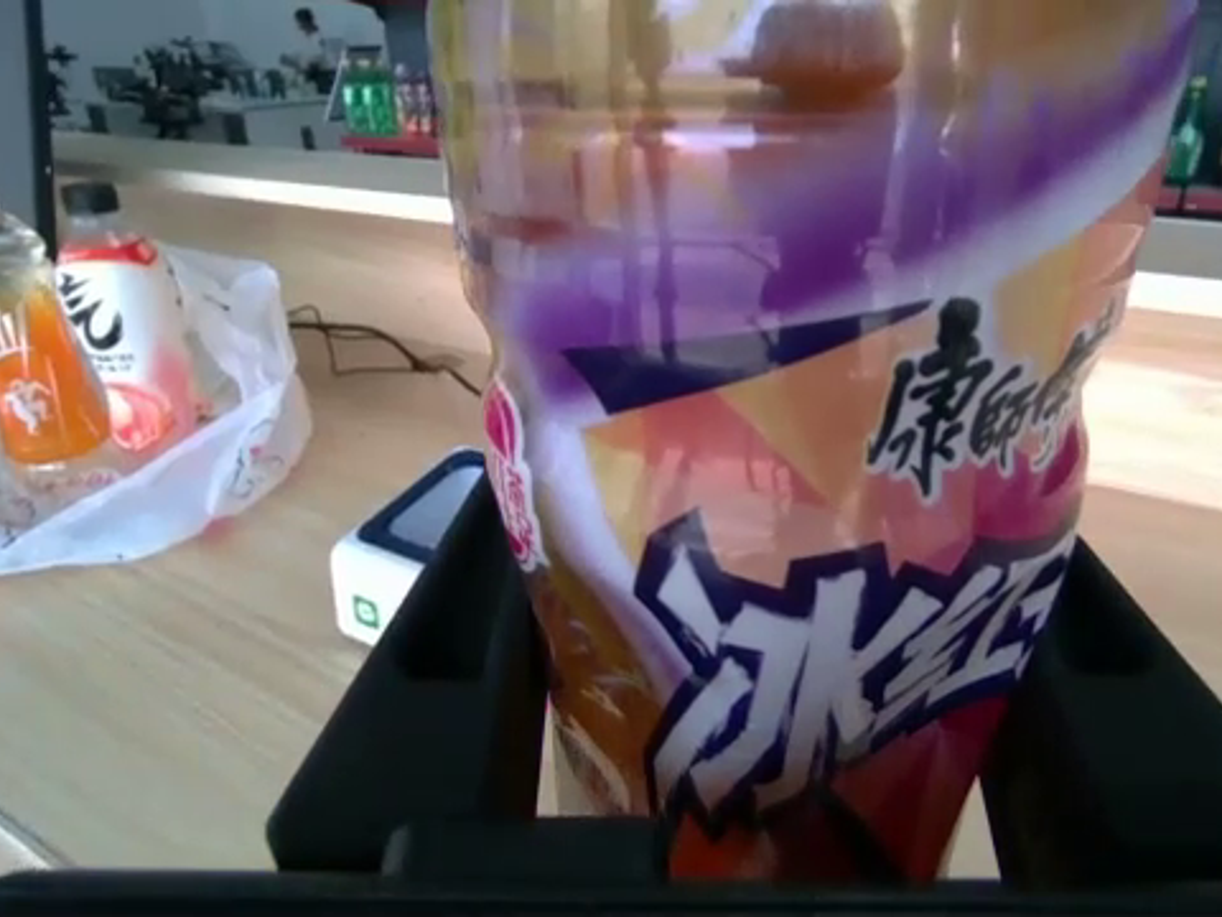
Operator: What does the bottle at <118, 289> measure lengthwise? In cm, please. A rough figure will do.
Robot: ~17cm
Operator: What depth does the camera see the bottle at <118, 289> at? In cm, please. A rough figure will do.
Robot: ~51cm
